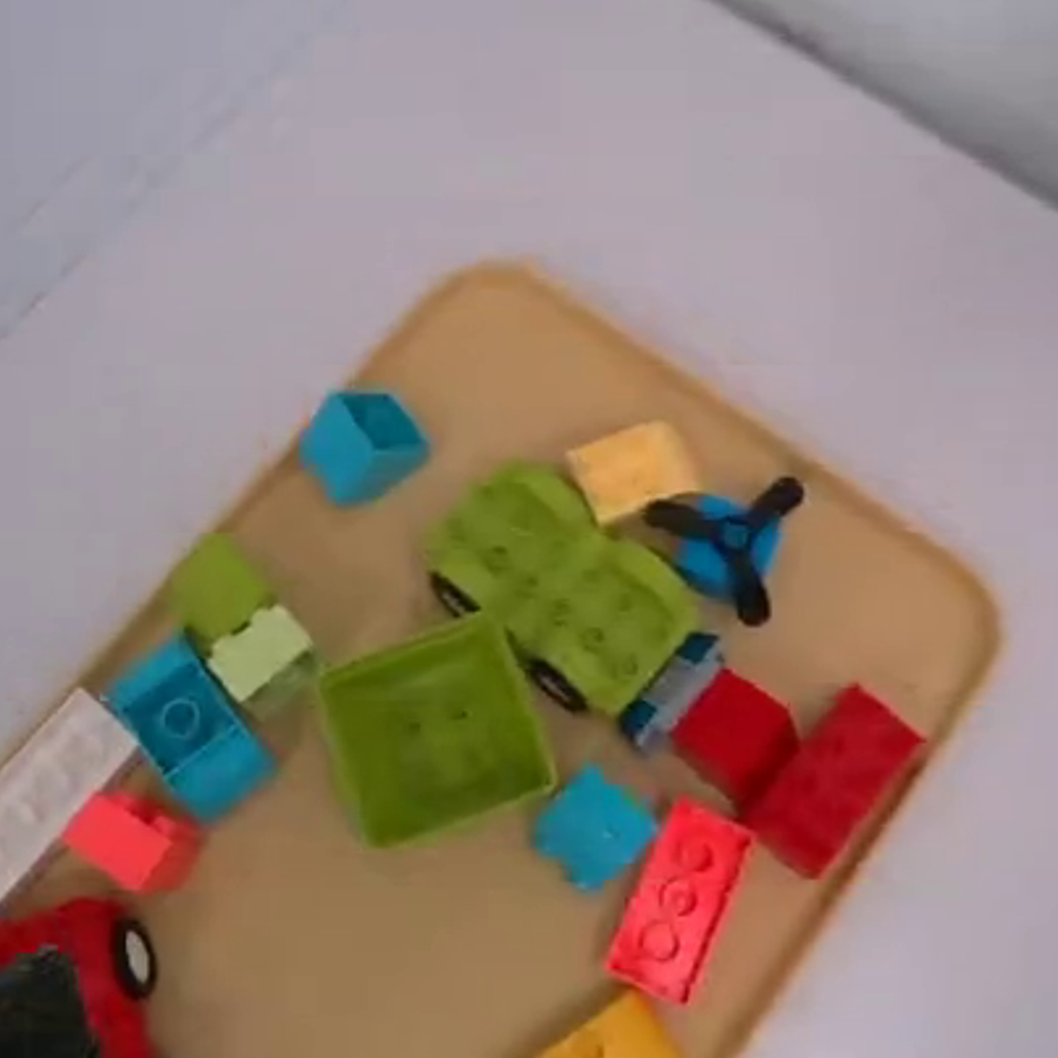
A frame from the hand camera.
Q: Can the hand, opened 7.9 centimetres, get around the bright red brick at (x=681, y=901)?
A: Yes.
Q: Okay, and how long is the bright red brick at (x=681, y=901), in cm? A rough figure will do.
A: 6
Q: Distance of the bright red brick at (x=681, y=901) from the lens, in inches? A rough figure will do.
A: 14
